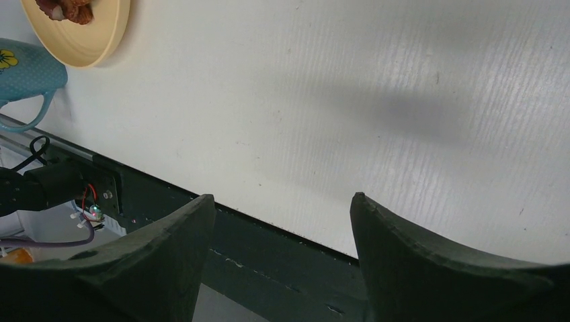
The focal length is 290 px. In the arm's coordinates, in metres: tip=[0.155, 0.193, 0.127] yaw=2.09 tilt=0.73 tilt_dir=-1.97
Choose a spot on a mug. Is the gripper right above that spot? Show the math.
Mug: at (32, 72)
Where the gripper would land: (349, 147)
Error right in the image ~ -0.401 m
Error up in the image ~ 0.061 m
Image right, in the arm's axes = (cos(yaw), sin(yaw)) = (cos(2.09), sin(2.09)) = (-0.496, 0.868)
Image up, in the arm's axes = (-sin(yaw), cos(yaw)) = (-0.868, -0.496)
Move = error right * image right + error up * image up = -0.401 * (-0.496, 0.868) + 0.061 * (-0.868, -0.496) = (0.146, -0.378) m
Target = tip + move = (0.155, 0.193) + (0.146, -0.378) = (0.301, -0.185) m
Length of the move = sqrt(0.146**2 + (-0.378)**2) = 0.405 m
Lined up (within 0.02 m)? 0.405 >= 0.02, so no
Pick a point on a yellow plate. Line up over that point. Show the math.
Yellow plate: at (80, 43)
Where the gripper would land: (349, 147)
Error right in the image ~ -0.350 m
Error up in the image ~ 0.094 m
Image right, in the arm's axes = (cos(yaw), sin(yaw)) = (cos(2.09), sin(2.09)) = (-0.496, 0.868)
Image up, in the arm's axes = (-sin(yaw), cos(yaw)) = (-0.868, -0.496)
Move = error right * image right + error up * image up = -0.350 * (-0.496, 0.868) + 0.094 * (-0.868, -0.496) = (0.092, -0.350) m
Target = tip + move = (0.155, 0.193) + (0.092, -0.350) = (0.247, -0.157) m
Length of the move = sqrt(0.092**2 + (-0.350)**2) = 0.362 m
Lined up before the move (within 0.02 m)? 0.362 >= 0.02, so no
